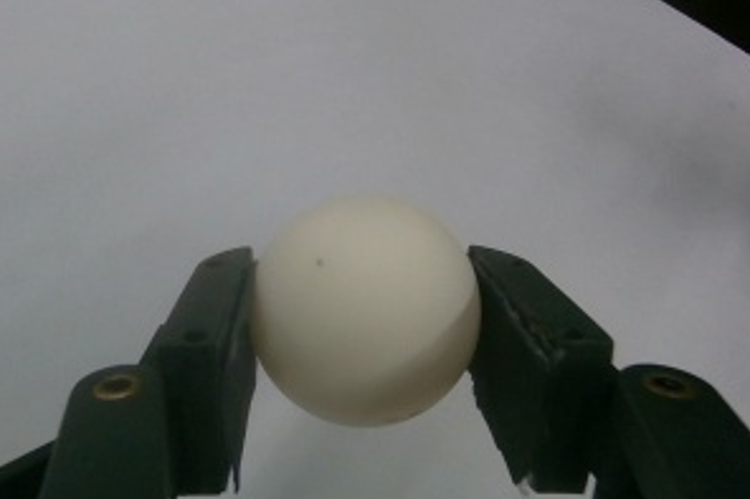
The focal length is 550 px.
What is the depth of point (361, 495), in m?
0.17
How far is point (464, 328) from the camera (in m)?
0.08
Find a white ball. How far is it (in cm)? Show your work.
Location: (368, 310)
Edges: (366, 198), (366, 424)
Span in pixels = 424 - 198 = 226 px
True span ≈ 3.3 cm
Distance = focal length · true span / span in pixels = 550 · 3.3 / 226 = 8.0 cm
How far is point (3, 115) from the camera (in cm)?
22.0
